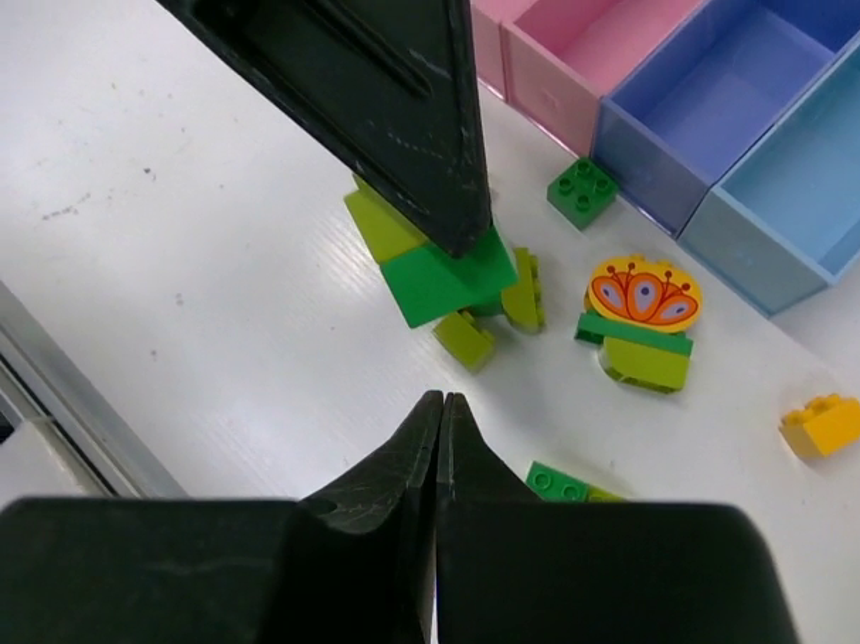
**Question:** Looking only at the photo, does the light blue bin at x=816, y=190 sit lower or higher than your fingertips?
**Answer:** higher

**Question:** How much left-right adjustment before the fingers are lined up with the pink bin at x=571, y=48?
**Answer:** 0.077 meters to the right

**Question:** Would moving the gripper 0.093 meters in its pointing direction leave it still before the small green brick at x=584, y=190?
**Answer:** yes

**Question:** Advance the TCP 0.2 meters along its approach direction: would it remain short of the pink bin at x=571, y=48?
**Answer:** yes

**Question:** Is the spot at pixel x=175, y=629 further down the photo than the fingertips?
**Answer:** yes

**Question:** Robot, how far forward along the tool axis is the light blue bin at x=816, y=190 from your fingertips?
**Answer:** 0.210 meters

